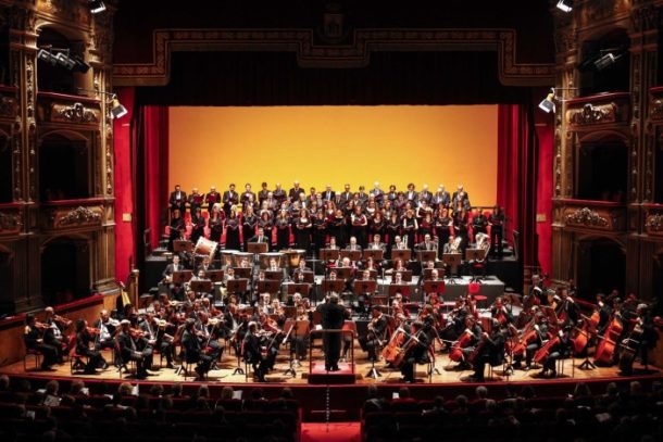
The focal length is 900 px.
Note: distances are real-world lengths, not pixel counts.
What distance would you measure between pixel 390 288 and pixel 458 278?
373 centimetres

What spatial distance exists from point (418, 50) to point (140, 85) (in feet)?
21.2

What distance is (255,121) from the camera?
24734 mm

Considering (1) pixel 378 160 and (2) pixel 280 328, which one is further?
(1) pixel 378 160

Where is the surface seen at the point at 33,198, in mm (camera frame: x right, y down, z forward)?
(-5941, -454, 17906)

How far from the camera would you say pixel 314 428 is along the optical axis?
532 inches

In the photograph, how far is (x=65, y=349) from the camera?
16.6 m

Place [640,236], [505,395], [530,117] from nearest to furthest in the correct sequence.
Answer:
[505,395]
[640,236]
[530,117]

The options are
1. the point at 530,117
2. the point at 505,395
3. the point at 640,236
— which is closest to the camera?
the point at 505,395

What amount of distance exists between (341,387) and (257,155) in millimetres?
11873

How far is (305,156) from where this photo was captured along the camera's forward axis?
24.7m

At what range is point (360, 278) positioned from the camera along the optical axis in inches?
707

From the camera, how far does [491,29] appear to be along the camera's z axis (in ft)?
67.6

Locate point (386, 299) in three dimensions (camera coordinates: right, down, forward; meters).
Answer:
(1.06, 1.51, 17.31)

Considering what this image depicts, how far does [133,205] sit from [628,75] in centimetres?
1169

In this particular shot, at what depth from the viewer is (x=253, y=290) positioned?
18812mm

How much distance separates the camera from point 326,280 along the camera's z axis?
55.7ft

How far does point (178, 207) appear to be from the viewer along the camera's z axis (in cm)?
2141

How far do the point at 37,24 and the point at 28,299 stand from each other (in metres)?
5.45

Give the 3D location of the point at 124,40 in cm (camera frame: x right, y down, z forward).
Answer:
(-476, -415, 2067)

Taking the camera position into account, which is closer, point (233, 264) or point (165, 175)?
point (233, 264)

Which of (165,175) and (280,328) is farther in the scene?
(165,175)

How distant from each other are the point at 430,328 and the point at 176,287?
18.9ft
